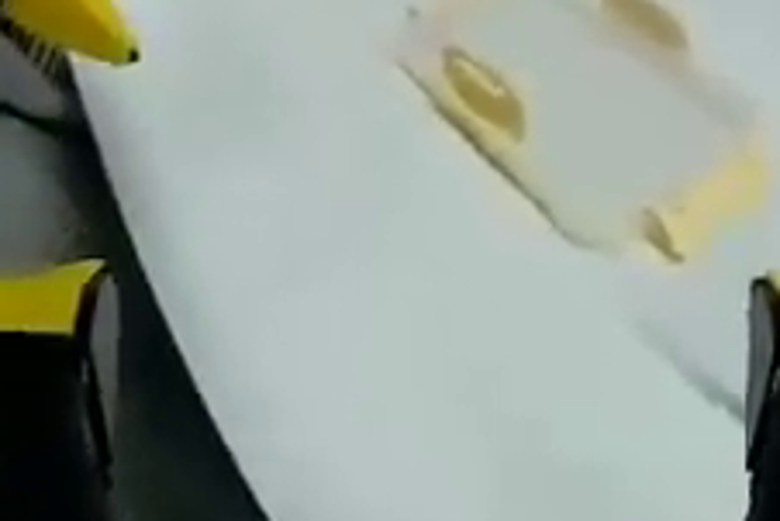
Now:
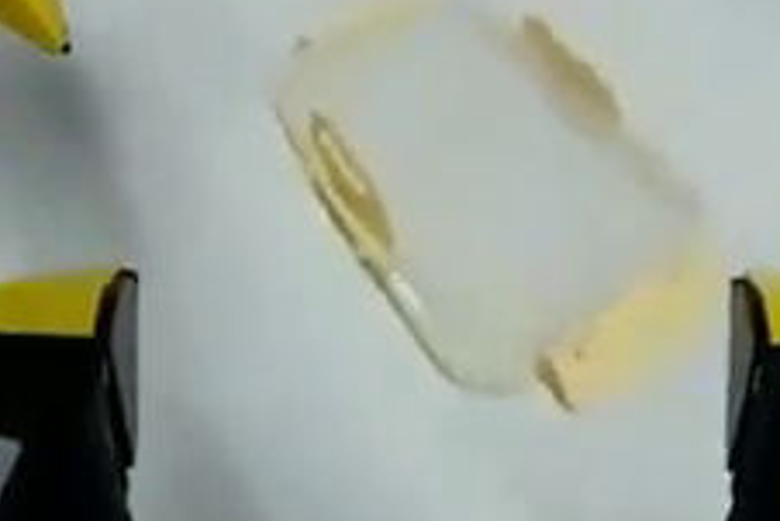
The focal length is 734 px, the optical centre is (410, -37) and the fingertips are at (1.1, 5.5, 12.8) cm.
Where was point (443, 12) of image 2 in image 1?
out of view
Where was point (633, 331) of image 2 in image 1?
[718, 205]
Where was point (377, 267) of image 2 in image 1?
[503, 160]
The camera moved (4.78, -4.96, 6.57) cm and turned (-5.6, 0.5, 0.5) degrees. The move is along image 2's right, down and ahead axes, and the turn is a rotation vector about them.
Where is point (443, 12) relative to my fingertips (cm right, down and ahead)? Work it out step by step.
Same point in image 1: out of view, so can't triangulate
Estimated depth ≈ 35.2 cm
Right of the camera = (x − centre x) × depth / focal length = (443 − 410) × 35.2 / 734 = 1.6 cm
Down from the camera = (y − centre y) × depth / focal length = (12 − (-37)) × 35.2 / 734 = 2.3 cm
From the fingertips = (right, down, depth) − fingertips = (1.6, 2.3, 35.2) − (1.1, 5.5, 12.8) = (0.5, -3.2, 22.4) cm
Between the fingers? no
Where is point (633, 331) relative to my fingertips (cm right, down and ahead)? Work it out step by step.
Same point in image 1: (718, 205)
Lens distortion: too large to triangulate
Estimated depth ≈ 20.4 cm
Right of the camera ≈ 7.1 cm
Down from the camera ≈ 11.7 cm
From the fingertips = (right, down, depth) − fingertips = (7.1, 11.7, 20.4) − (1.1, 5.5, 12.8) = (6.0, 6.2, 7.6) cm
Between the fingers? no
